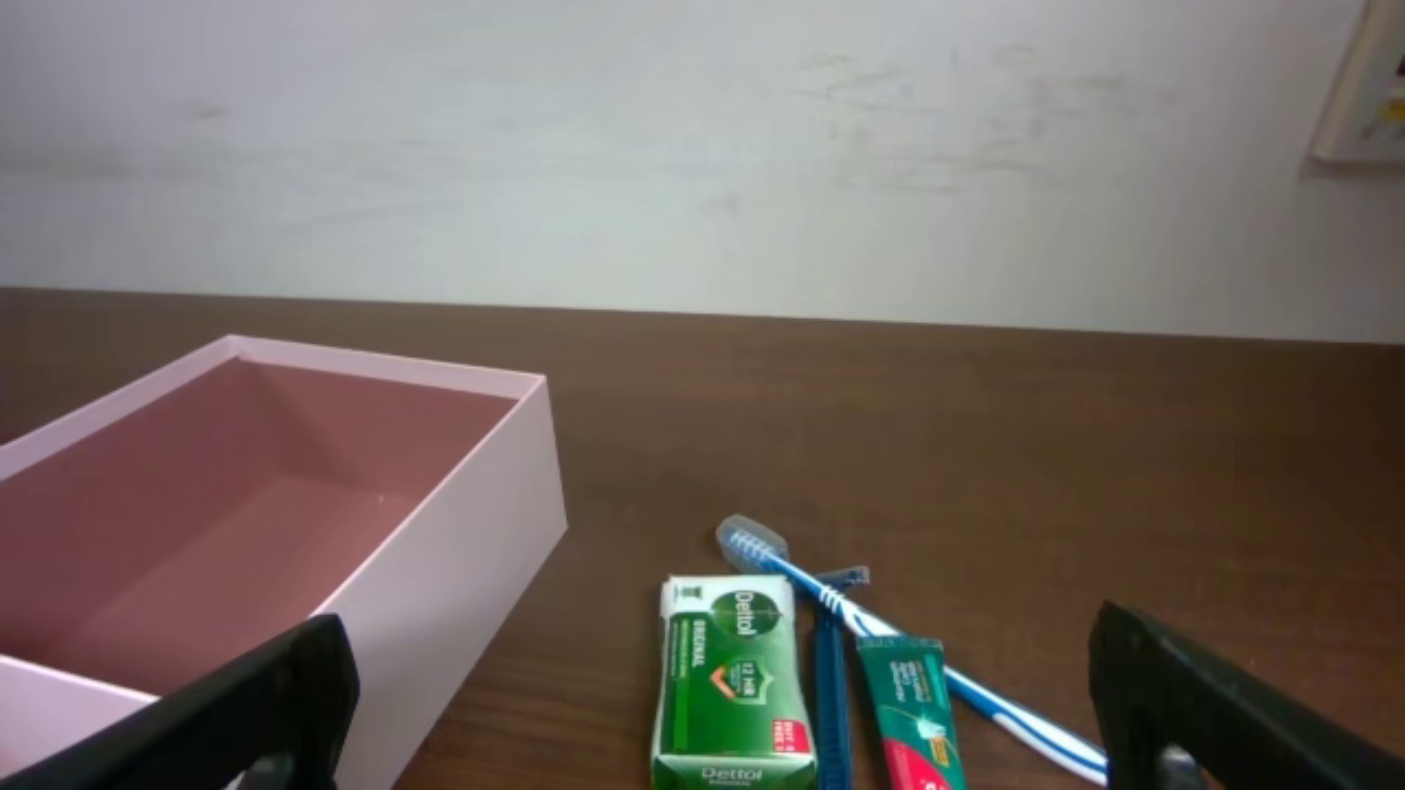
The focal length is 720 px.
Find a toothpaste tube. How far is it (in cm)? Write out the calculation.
Pixel: (901, 659)
Opposite edges: (879, 719), (948, 707)
Span in the image = √((948 - 879)² + (719 - 707)²) = 70 px
True span ≈ 2.6 cm
Distance = focal length · true span / span in the image = 720 · 2.6 / 70 = 26.7 cm
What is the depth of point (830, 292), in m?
0.614
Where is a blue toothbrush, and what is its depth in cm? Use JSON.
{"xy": [754, 547], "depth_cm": 33.4}
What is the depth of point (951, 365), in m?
0.543
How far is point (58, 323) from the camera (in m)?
0.645
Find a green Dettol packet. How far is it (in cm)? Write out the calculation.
Pixel: (734, 742)
Opposite edges: (664, 682), (797, 682)
Span in the image = 797 - 664 = 133 px
True span ≈ 4.8 cm
Distance = focal length · true span / span in the image = 720 · 4.8 / 133 = 26.0 cm
